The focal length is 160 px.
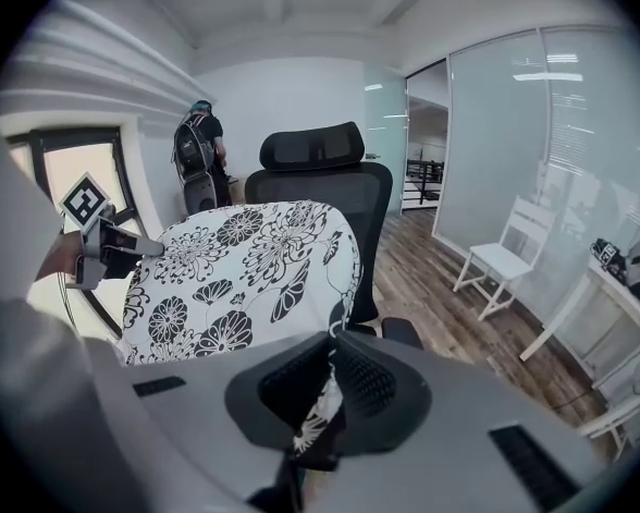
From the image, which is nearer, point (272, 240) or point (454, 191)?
point (272, 240)

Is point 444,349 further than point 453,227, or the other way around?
point 453,227

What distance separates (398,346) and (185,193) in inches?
69.03

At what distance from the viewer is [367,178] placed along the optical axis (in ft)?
1.539

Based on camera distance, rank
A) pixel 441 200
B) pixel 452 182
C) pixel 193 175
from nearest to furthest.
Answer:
pixel 193 175 → pixel 452 182 → pixel 441 200

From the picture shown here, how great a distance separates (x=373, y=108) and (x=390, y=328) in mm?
2738

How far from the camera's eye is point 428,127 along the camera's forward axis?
205.8cm

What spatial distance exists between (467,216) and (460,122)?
41.02 inches

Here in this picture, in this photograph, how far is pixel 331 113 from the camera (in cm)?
176.7

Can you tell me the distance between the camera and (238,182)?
1.718m

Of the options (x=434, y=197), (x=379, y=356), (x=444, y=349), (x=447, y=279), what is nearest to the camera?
(x=379, y=356)

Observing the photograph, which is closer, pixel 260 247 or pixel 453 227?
pixel 260 247

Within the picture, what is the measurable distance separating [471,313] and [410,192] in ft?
8.910

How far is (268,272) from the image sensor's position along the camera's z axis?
7.71 inches

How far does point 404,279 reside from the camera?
1.360 metres

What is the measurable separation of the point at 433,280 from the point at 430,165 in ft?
8.261

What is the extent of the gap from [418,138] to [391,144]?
759mm

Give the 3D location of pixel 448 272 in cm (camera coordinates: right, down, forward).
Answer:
(124.4, 16.7, 132.5)

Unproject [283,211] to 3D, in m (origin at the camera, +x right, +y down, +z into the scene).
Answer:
(-0.057, -0.069, 0.247)

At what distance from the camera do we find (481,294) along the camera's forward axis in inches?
40.21

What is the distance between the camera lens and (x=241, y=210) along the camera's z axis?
270 millimetres

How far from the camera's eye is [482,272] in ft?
4.007

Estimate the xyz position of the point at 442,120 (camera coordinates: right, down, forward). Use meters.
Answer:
(2.069, -2.347, 1.872)
